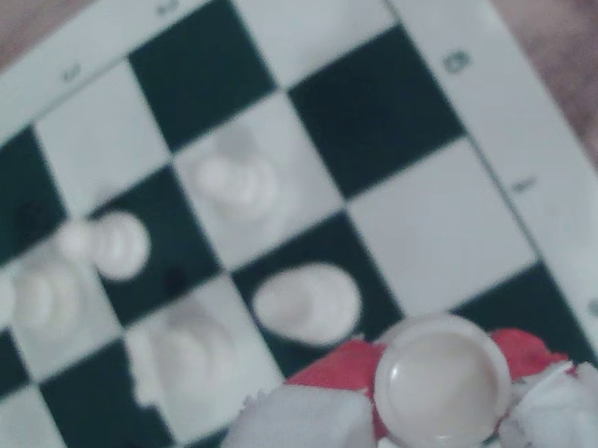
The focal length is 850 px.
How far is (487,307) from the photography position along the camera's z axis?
0.214 m

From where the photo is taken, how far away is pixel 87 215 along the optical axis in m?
0.251

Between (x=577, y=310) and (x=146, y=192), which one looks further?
(x=146, y=192)

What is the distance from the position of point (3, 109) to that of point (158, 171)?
6.7 centimetres

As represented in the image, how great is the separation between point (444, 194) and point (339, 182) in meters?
0.028

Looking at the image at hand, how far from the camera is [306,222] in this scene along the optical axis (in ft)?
0.756

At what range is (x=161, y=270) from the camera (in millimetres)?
242

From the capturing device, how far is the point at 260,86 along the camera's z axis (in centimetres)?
23.9

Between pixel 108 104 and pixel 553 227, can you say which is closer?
pixel 553 227

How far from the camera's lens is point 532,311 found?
21.1 cm

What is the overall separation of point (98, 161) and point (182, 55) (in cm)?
4.1

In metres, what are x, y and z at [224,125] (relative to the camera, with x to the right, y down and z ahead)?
(-0.022, -0.028, 0.241)

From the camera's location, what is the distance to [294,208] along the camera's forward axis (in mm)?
232

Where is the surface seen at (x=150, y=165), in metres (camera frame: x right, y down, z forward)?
(-0.044, -0.017, 0.246)

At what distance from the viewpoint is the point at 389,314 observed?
0.221m

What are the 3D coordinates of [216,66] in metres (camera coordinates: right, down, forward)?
(-0.025, -0.046, 0.244)

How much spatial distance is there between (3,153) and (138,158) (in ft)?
0.178

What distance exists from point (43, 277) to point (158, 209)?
4.2 centimetres

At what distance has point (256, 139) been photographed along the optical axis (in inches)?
9.35

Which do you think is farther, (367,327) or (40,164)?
(40,164)

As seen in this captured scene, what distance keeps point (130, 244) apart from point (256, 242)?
38 mm
